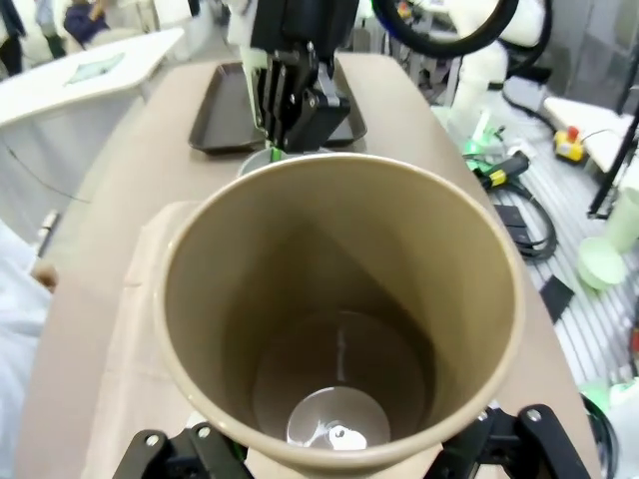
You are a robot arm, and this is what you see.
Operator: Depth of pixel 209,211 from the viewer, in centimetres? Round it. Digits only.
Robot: 11
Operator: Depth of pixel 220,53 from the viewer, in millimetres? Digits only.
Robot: 3624
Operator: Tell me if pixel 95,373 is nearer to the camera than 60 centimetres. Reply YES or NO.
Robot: YES
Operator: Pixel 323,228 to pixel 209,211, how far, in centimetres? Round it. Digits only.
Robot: 5
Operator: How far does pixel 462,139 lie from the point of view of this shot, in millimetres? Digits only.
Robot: 849
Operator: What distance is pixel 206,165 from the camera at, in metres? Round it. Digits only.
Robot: 0.52
